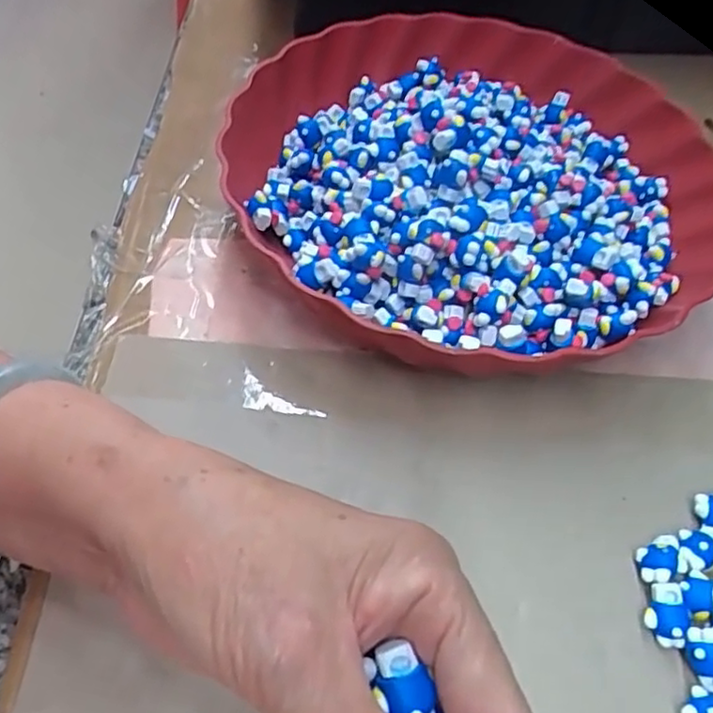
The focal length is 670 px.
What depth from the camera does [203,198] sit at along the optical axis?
365mm

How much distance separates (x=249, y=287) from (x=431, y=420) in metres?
0.11

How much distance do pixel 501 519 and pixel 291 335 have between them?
125 mm

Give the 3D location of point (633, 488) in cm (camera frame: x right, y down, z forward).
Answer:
(11.6, 5.6, 28.5)

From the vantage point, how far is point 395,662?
0.16m

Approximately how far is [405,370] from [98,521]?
0.17m

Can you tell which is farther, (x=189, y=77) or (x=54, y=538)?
(x=189, y=77)

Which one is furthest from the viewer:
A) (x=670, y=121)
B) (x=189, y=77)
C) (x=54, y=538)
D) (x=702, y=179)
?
(x=189, y=77)

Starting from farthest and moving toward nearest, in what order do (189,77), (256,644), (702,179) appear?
(189,77)
(702,179)
(256,644)

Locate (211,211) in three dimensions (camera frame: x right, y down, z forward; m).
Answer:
(-0.078, -0.077, 0.361)

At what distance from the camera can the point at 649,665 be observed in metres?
0.24

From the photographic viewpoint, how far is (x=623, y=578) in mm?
262

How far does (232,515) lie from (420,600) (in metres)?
0.05

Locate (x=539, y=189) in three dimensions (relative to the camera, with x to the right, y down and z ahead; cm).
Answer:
(9.0, -8.2, 33.9)

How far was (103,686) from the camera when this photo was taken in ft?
0.71

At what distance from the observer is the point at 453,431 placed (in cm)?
29.6

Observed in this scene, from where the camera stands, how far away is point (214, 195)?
1.195 feet

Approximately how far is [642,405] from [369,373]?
12.6 cm

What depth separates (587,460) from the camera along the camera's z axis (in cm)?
29.4

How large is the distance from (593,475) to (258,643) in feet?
0.64

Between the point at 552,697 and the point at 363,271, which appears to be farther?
the point at 363,271

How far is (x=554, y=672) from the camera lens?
24.5 cm

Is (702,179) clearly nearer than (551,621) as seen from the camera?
No
